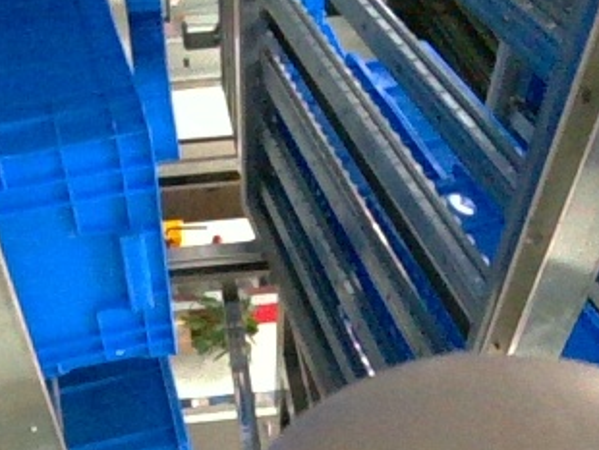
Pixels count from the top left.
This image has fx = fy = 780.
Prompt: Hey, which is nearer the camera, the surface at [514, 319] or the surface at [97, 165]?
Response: That would be the surface at [97, 165].

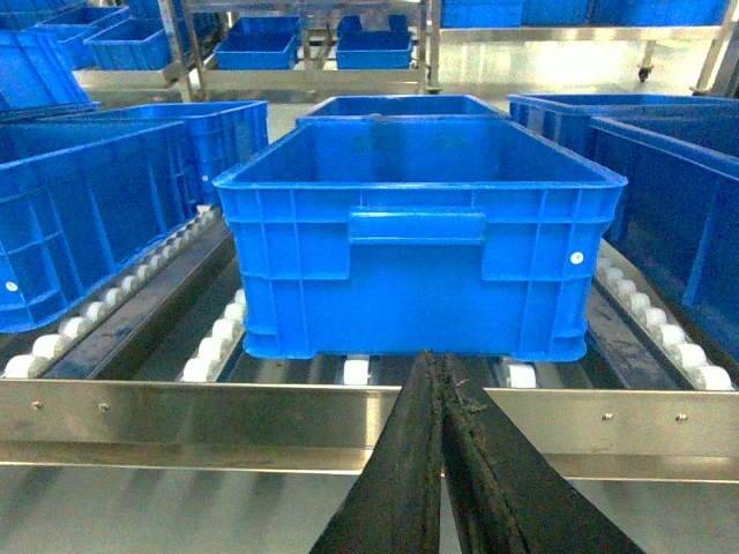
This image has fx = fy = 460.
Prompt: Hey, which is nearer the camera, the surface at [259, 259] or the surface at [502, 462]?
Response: That would be the surface at [502, 462].

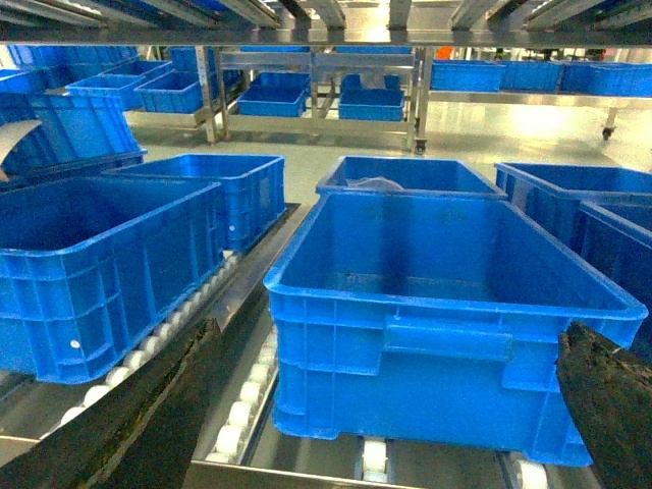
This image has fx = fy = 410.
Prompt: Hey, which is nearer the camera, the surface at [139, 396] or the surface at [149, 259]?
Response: That would be the surface at [139, 396].

